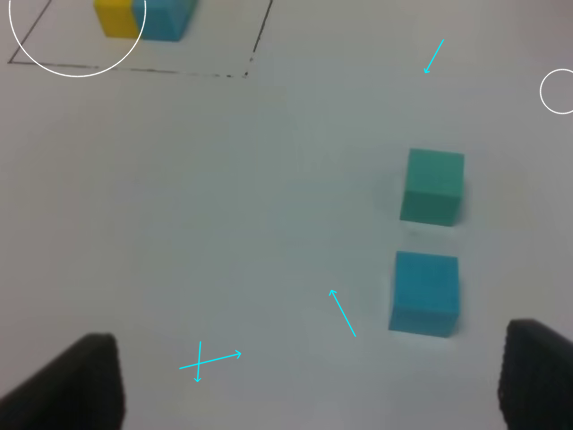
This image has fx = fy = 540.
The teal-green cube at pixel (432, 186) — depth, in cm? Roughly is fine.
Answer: ~38 centimetres
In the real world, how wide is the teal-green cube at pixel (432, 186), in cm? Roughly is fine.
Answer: ~4 centimetres
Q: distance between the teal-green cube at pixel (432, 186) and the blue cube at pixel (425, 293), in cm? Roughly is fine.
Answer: ~8 centimetres
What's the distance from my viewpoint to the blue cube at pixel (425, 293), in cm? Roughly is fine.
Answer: ~34 centimetres
